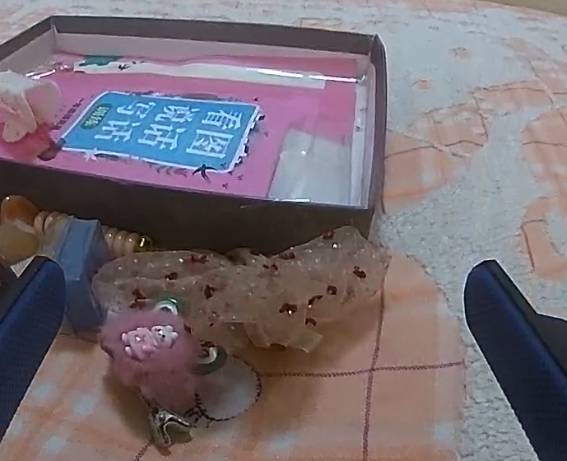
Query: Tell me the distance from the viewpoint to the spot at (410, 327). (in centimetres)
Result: 20.5
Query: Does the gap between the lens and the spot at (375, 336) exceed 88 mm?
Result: Yep
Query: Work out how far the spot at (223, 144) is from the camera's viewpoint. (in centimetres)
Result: 31.3
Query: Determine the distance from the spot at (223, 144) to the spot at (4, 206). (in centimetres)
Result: 14.1
